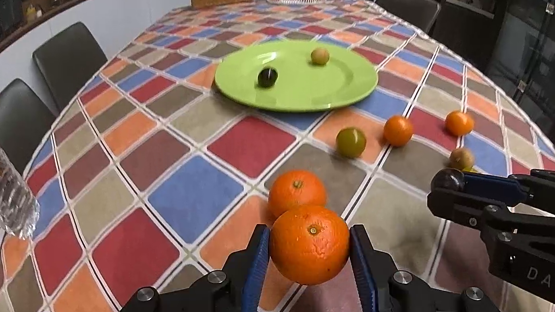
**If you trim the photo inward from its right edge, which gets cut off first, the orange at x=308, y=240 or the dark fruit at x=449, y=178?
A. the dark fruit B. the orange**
A

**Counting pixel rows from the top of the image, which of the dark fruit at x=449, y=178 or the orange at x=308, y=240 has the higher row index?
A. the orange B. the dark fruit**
A

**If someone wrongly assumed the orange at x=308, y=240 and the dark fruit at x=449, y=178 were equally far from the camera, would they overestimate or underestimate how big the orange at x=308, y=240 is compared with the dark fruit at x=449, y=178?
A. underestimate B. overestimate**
B

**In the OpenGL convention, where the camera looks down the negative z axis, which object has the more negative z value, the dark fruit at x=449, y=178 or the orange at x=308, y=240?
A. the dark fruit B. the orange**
A

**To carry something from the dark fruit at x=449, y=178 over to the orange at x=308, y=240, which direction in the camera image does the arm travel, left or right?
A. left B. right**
A

